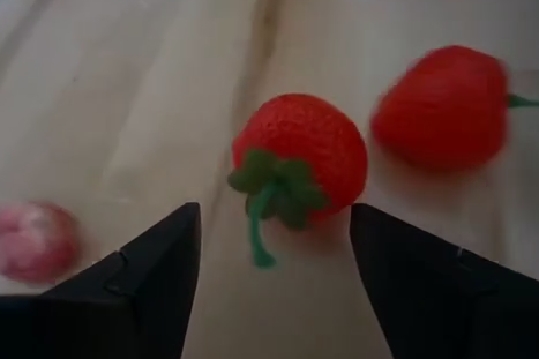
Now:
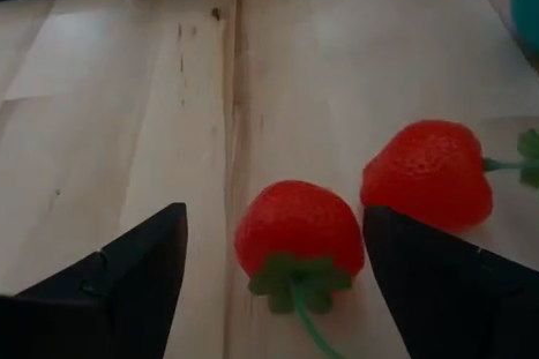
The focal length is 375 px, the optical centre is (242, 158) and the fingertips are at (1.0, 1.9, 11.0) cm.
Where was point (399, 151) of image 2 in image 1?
[418, 77]
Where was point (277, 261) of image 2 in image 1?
[263, 159]
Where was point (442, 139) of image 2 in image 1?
[467, 68]
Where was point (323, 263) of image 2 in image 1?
[306, 173]
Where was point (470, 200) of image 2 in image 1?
[483, 135]
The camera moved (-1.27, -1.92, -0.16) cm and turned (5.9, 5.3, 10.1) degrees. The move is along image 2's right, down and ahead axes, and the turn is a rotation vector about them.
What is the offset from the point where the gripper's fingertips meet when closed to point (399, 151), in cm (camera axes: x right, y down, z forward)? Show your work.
Same point in image 1: (418, 77)
Lens distortion: small
Corrected for the turn = (418, 77) rotated by (-5.9, -5.3, -10.1) degrees = (362, 94)
Disparity in y = 94 - 151 = -57 px
Pixels from centre = 94 - 158 = -64 px
Depth = (focal length × move down - pixels from centre × move ahead) / disparity = (375 × (-1.92) - (-64) × (-0.16)) / (-57) = (-720 - 10.24) / (-57) = -730.24 / (-57) = 12.8 cm
Right of the camera = (x - centre x) × depth / focal length = (399 - 242) × 12.8 / 375 = 5.4 cm
Down from the camera = (y - centre y) × depth / focal length = (151 - 158) × 12.8 / 375 = -0.2 cm
From the fingertips = (right, down, depth) - fingertips = (5.4, -0.2, 12.8) - (1.0, 1.9, 11.0) = (4.4, -2.1, 1.8) cm
Would the fingertips close on that exact spot? no
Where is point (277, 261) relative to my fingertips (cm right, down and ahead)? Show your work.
Same point in image 1: (263, 159)
Lens distortion: small
Corrected for the turn = (263, 159) rotated by (-5.9, -5.3, -10.1) degrees = (232, 197)
Disparity in y = 197 - 261 = -64 px
Pixels from centre = 197 - 158 = 39 px
Depth = (focal length × move down - pixels from centre × move ahead) / disparity = (375 × (-1.92) - 39 × (-0.16)) / (-64) = (-720 - (-6.24)) / (-64) = -713.76 / (-64) = 11.2 cm
Right of the camera = (x - centre x) × depth / focal length = (277 - 242) × 11.2 / 375 = 1.0 cm
Down from the camera = (y - centre y) × depth / focal length = (261 - 158) × 11.2 / 375 = 3.1 cm
From the fingertips = (right, down, depth) - fingertips = (1.0, 3.1, 11.2) - (1.0, 1.9, 11.0) = (0.0, 1.2, 0.2) cm
Would the fingertips close on that exact spot? maybe
